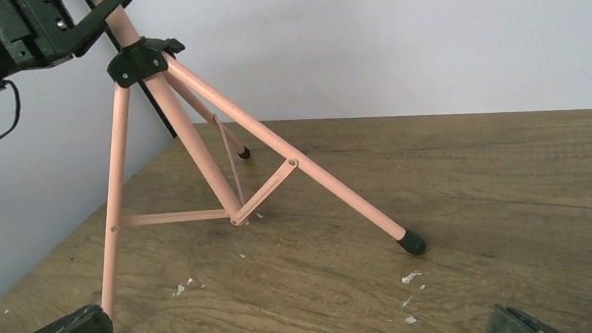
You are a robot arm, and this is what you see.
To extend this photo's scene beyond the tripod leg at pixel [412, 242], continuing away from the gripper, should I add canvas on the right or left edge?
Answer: right
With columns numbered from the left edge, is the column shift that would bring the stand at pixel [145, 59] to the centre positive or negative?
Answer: positive
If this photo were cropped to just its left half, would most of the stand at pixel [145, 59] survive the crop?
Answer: yes
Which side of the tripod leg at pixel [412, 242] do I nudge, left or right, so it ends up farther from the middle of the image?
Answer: left
